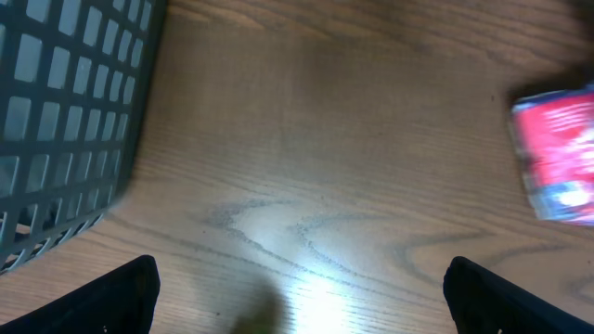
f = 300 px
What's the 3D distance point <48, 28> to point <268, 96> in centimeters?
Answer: 19.3 cm
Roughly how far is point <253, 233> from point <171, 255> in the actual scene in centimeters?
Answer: I'd say 10.3 cm.
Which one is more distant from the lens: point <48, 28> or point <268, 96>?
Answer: That's point <268, 96>.
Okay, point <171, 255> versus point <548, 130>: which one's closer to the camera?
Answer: Closer: point <548, 130>
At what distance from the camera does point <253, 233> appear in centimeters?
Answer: It's about 34.5 cm away.
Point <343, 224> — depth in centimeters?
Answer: The depth is 33.8 cm.
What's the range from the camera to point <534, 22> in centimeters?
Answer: Looks like 31.3 cm.
